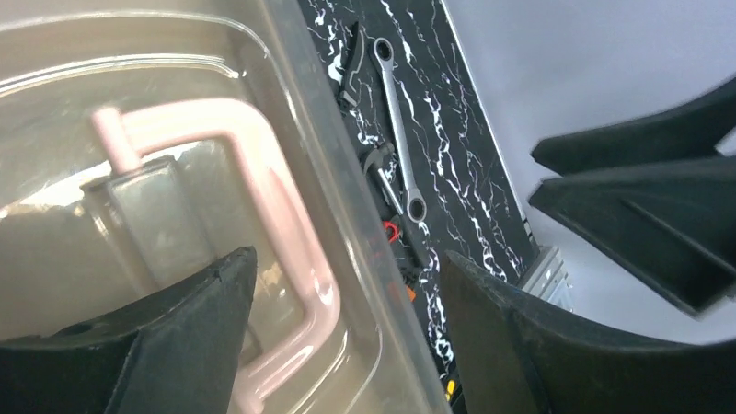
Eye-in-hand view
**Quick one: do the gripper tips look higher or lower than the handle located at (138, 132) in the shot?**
lower

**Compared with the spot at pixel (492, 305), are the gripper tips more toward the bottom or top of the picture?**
top

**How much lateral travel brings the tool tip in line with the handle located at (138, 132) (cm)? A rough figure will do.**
left by 7 cm

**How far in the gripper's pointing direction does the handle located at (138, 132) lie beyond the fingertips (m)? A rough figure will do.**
about 0.02 m

